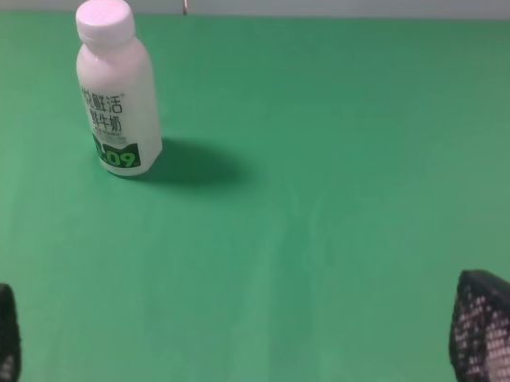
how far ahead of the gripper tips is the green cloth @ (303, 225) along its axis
30.4 cm

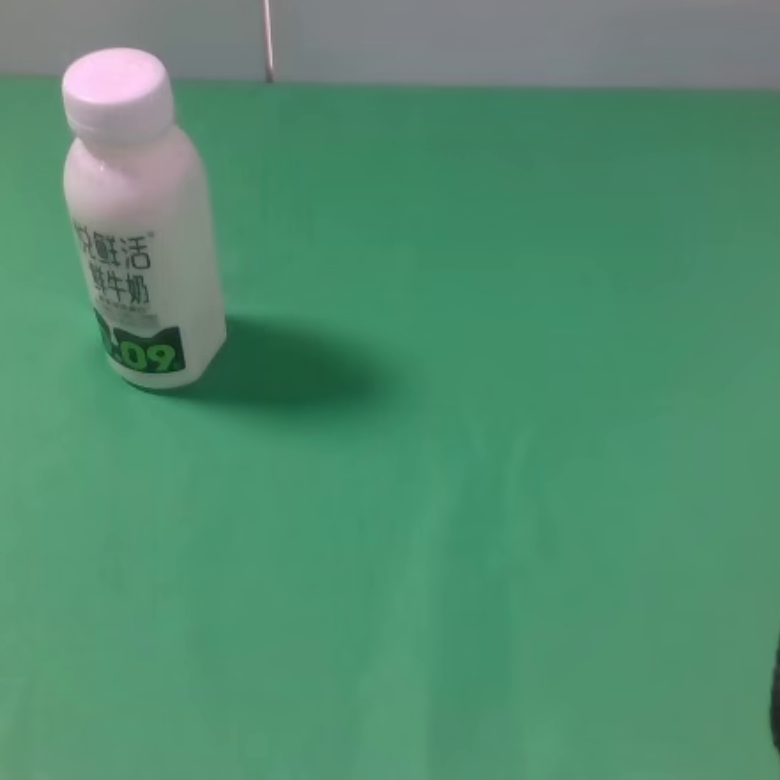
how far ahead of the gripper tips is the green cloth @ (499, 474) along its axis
30.8 cm

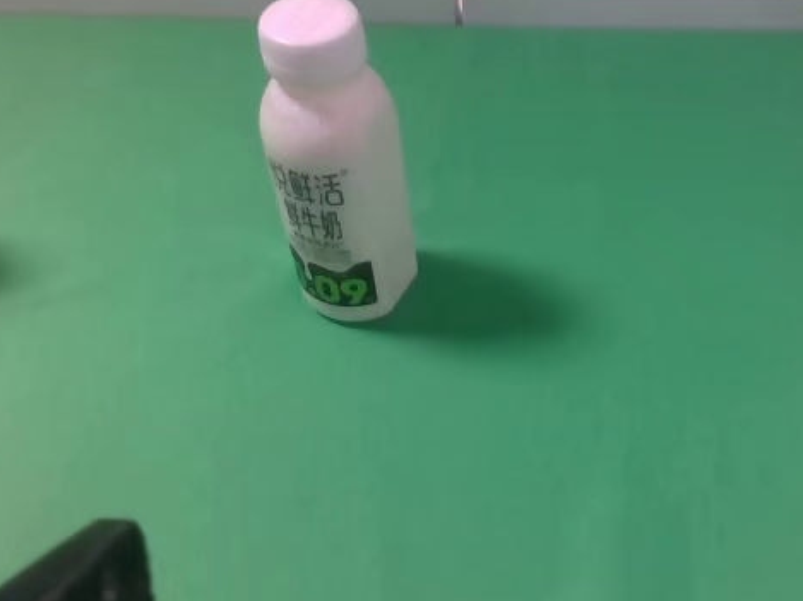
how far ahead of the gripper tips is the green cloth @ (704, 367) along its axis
32.8 cm

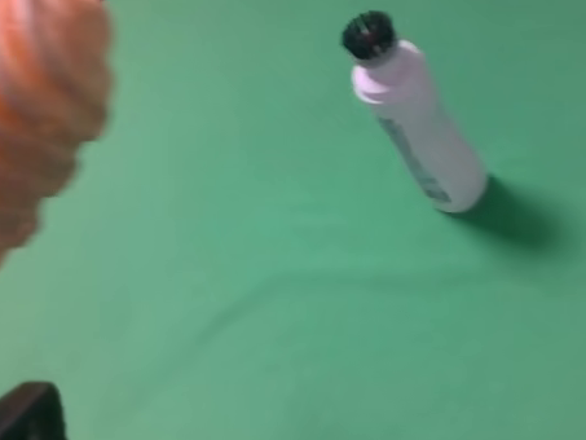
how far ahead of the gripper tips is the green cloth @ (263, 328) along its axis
35.7 cm

